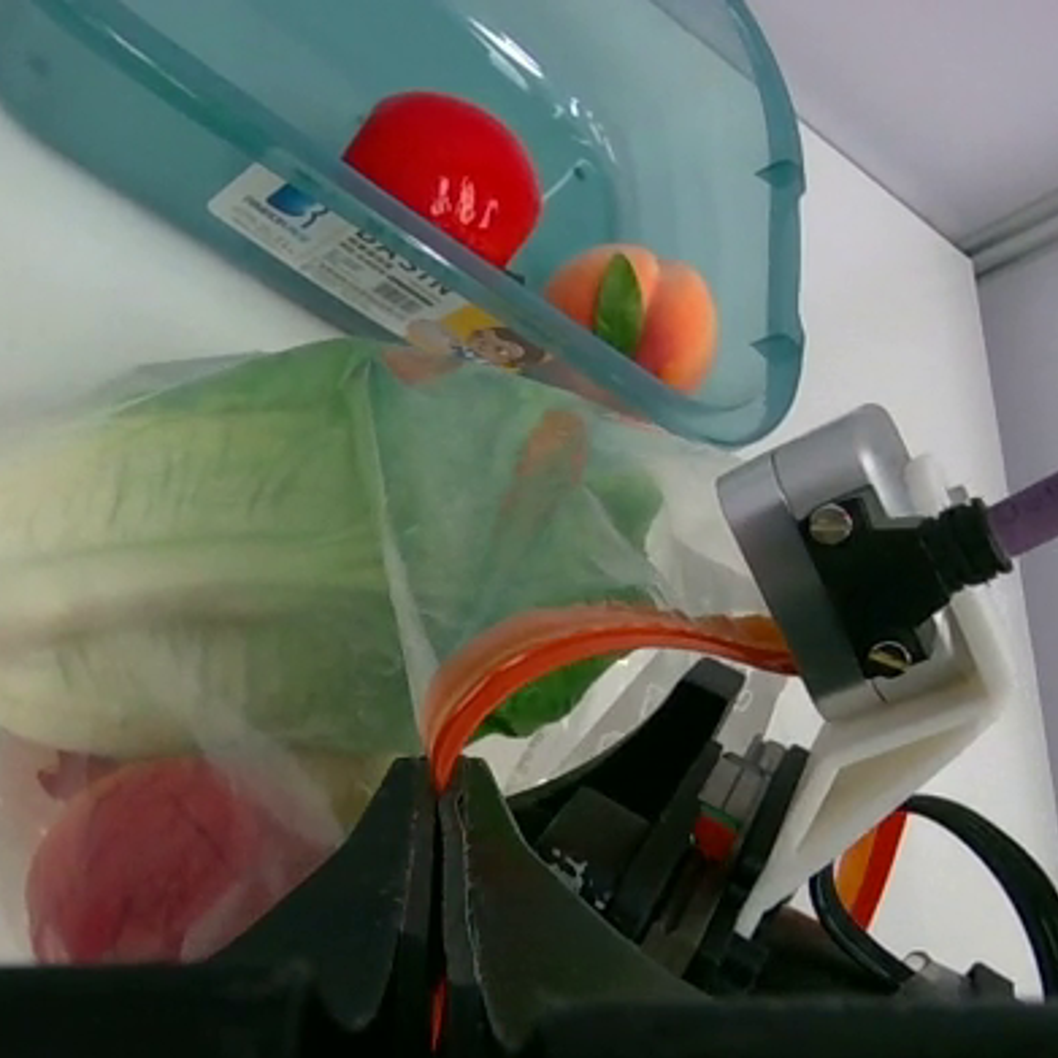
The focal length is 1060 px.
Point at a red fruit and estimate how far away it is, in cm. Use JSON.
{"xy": [434, 150], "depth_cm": 35.1}
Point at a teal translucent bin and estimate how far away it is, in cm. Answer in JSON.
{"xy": [212, 109], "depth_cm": 28.3}
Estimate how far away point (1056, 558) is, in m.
0.763
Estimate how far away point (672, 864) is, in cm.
15.2
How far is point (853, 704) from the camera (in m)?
0.147
